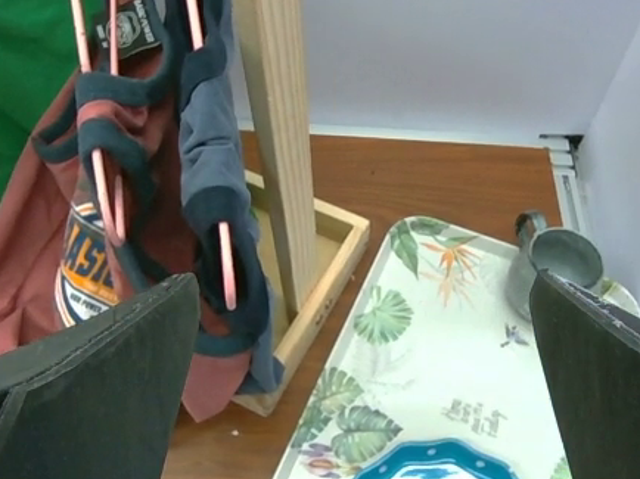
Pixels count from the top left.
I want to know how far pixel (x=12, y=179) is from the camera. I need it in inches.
21.2 in

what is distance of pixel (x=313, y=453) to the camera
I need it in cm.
57.0 cm

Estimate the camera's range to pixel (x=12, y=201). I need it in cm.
54.0 cm

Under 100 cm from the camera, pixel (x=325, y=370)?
yes

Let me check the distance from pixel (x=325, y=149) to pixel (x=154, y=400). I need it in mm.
701 mm

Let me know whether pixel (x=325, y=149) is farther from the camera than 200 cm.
no

